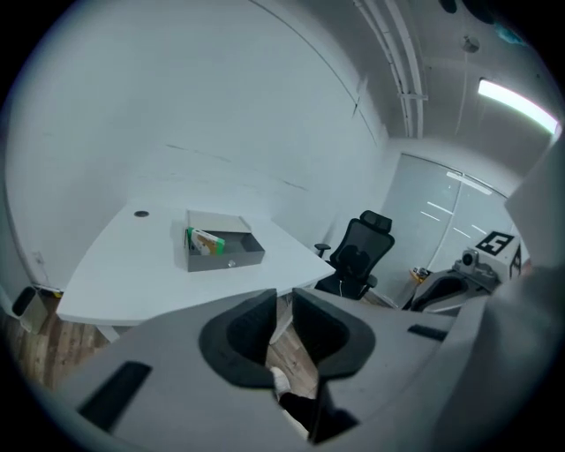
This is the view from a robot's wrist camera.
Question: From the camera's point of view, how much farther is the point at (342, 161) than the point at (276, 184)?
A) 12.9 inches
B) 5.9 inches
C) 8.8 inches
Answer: A

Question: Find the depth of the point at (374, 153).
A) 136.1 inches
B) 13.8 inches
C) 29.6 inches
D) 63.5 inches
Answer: D

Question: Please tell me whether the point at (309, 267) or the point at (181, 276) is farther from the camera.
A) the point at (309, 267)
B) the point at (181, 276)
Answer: A

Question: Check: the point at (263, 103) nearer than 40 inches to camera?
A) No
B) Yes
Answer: B

